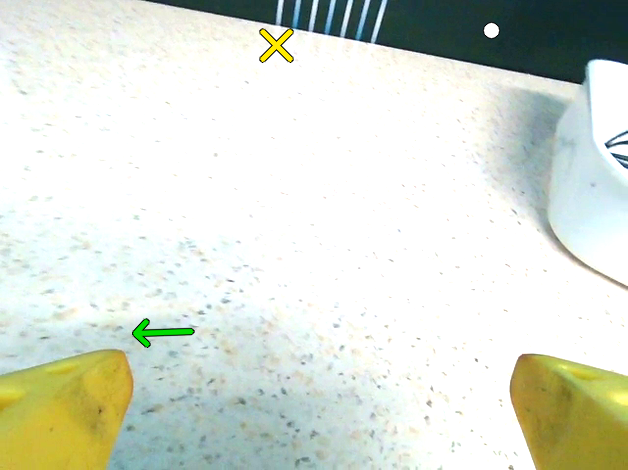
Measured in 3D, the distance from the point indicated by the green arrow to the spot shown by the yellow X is 323 mm.
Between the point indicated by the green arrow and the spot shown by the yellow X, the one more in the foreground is the point indicated by the green arrow.
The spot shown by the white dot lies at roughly 439 mm from the camera.
